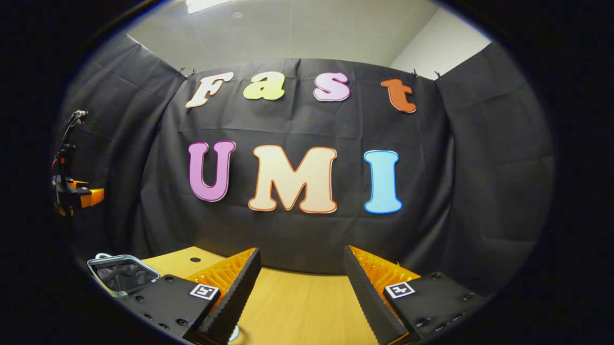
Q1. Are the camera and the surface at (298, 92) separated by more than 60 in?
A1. no

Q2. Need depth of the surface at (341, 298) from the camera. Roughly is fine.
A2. 45 cm

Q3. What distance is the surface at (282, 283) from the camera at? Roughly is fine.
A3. 54 cm

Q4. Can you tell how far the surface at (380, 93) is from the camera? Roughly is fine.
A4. 79 cm

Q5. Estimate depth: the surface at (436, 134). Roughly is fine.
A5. 71 cm

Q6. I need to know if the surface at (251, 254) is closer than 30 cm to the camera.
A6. yes

